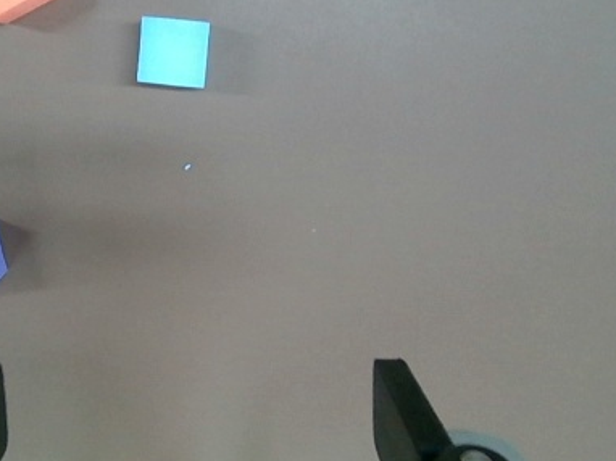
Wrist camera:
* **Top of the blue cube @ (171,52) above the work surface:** 2.3 inches
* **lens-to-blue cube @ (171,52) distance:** 21.9 inches
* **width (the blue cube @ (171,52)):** 2.3 inches
